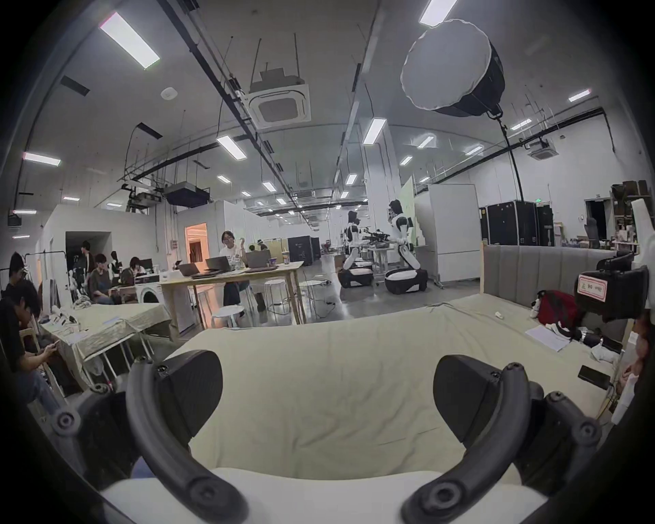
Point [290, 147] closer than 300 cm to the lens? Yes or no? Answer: no
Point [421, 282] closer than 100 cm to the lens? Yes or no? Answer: no
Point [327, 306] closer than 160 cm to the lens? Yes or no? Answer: no
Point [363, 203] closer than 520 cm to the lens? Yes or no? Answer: no
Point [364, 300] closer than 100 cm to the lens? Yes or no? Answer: no
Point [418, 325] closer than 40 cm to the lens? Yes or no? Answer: no
